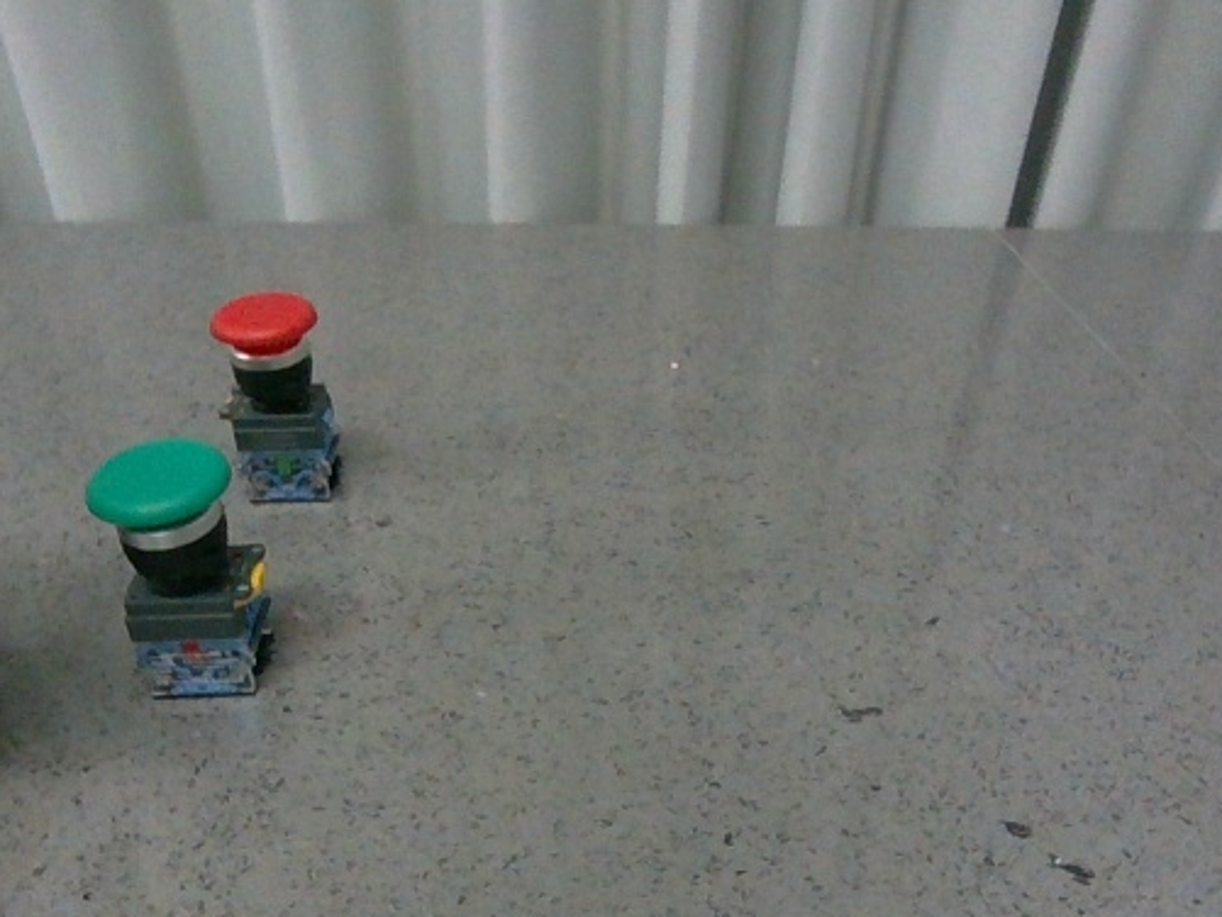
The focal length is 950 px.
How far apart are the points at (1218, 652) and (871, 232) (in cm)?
42.8
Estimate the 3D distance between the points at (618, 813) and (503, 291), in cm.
36.8
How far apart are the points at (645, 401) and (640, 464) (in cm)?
5.7
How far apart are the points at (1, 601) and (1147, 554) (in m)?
0.420
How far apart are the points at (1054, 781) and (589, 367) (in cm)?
28.5
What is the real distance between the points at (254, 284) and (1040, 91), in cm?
51.2
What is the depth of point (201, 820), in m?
0.263
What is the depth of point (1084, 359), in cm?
49.8
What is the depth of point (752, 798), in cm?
27.0
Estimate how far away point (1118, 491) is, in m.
0.398
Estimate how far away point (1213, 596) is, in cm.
34.4
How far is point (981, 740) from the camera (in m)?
0.288
